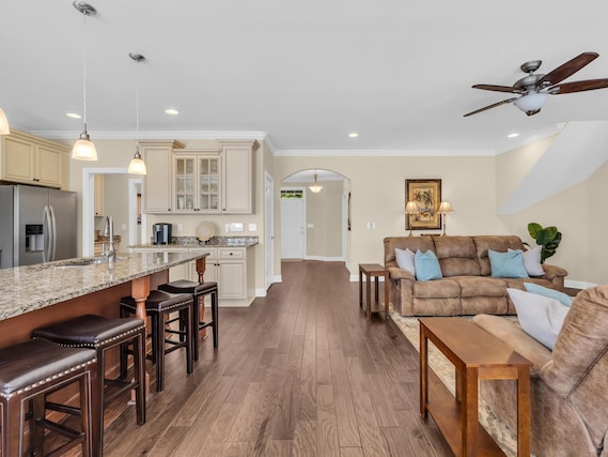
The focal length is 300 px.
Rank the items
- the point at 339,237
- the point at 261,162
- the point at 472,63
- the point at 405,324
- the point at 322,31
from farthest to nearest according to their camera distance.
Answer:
the point at 339,237 > the point at 261,162 > the point at 405,324 > the point at 472,63 > the point at 322,31

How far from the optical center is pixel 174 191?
4.60m

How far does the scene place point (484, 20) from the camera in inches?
83.1

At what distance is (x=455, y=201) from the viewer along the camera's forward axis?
592 cm

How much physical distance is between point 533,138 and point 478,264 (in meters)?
2.64

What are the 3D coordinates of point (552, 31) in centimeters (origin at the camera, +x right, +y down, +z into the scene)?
(189, -149, 221)

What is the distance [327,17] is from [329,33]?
18 centimetres

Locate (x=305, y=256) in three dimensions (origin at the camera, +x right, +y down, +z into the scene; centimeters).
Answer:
(5, 86, 930)

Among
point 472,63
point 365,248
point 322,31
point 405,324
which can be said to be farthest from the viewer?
point 365,248

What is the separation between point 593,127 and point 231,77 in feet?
16.8

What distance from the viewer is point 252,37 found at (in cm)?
236

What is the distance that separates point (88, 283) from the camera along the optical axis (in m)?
1.59

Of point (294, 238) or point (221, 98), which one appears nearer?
point (221, 98)

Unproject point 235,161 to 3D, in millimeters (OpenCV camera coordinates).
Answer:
(-1007, -1001, 4544)

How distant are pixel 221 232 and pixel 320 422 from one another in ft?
11.5

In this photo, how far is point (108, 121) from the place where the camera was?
4.28 meters

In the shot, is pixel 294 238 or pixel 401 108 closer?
pixel 401 108

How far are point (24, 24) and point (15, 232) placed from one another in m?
2.69

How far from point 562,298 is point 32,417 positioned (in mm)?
2840

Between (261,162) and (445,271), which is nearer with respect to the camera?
(445,271)

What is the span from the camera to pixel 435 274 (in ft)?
12.1

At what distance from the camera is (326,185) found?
8987 mm

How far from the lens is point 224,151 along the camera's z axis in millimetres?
4550
